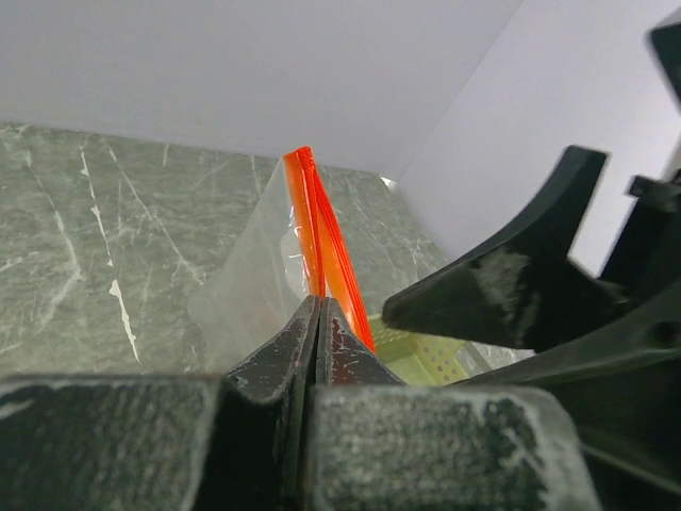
Operator: Does the spot at pixel (34, 292) sit beyond the 40 inches mark from the camera? Answer yes or no.
Robot: No
Operator: How much distance separates the camera from the spot at pixel (212, 261)?
Robot: 20.4 inches
Operator: Estimate the camera's range to the spot at pixel (275, 78).
Robot: 25.7 inches
Operator: In terms of distance to the camera, which is greater: the spot at pixel (228, 149) or the spot at pixel (600, 385)?
Robot: The spot at pixel (228, 149)
Operator: Report the depth value at the spot at pixel (410, 106).
Robot: 32.9 inches
Operator: Camera-to-spot at pixel (658, 104) range?
Robot: 23.8 inches
